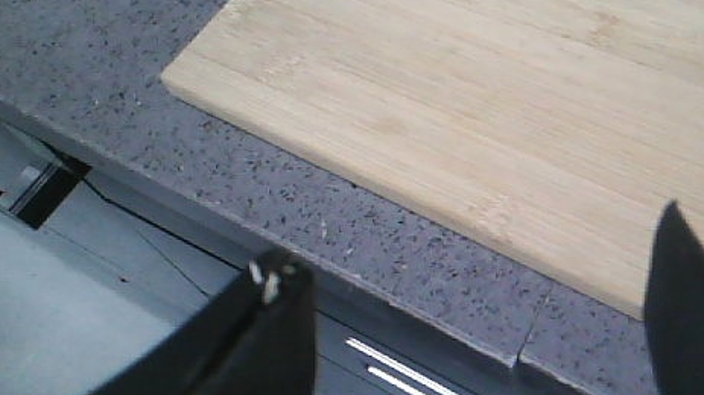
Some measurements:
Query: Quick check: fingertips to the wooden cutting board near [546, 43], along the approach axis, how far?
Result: 254 mm.
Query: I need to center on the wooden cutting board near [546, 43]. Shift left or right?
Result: Right.
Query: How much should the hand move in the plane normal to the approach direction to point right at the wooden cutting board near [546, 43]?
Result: 38 mm right; 35 mm down.
